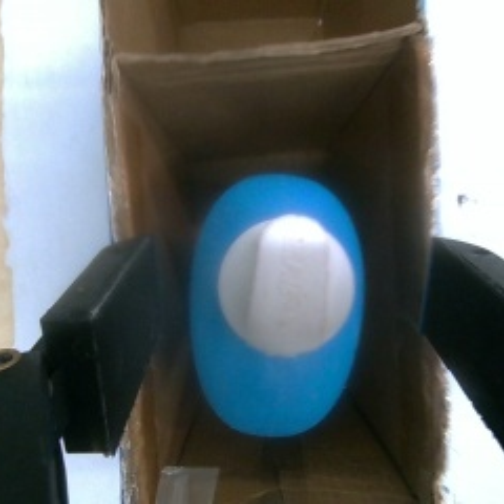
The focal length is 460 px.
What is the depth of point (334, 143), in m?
0.24
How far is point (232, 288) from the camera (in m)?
0.11
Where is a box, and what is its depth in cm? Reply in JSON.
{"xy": [259, 87], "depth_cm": 16.5}
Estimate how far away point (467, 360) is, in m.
0.09
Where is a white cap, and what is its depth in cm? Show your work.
Pixel: (286, 280)
Opposite edges: (238, 334), (334, 238)
Size in pixels = √((334 - 238)² + (334 - 238)²) = 136 px
Physical size ≈ 3.2 cm
Distance from the camera = focal length × physical size / size in pixels = 460 × 3.2 / 136 = 10.8 cm
